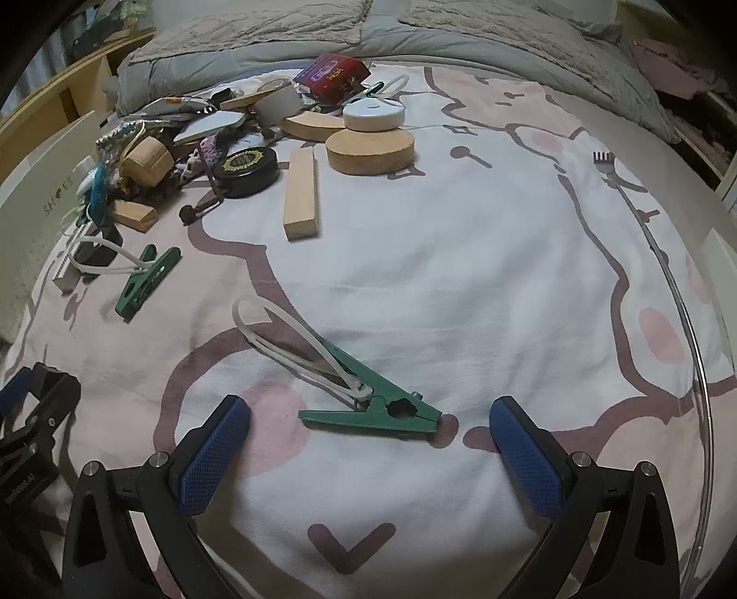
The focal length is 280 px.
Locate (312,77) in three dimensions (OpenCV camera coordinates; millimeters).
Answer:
(-64, -264, 226)

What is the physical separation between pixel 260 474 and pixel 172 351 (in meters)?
0.07

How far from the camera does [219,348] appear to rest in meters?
0.11

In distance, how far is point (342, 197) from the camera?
0.16 meters

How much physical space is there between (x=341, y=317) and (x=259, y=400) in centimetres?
4.8

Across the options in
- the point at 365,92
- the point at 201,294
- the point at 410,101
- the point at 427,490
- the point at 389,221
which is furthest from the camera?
the point at 410,101

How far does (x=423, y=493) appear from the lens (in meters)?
0.09

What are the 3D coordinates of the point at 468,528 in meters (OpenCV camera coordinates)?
(0.035, 0.076, 0.076)

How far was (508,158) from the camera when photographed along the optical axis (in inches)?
7.58

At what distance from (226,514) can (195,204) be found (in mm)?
196

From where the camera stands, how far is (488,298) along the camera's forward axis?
124mm

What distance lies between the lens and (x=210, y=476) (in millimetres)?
69

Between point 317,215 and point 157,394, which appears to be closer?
point 157,394

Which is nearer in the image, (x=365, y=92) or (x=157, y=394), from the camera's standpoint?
(x=157, y=394)

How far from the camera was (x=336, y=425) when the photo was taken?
99mm

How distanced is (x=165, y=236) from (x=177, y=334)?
0.293ft

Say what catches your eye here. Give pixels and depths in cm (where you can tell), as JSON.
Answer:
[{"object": "metal back scratcher", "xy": [645, 221]}, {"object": "green clip", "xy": [383, 413], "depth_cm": 9.7}]

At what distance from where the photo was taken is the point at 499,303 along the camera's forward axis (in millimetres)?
122
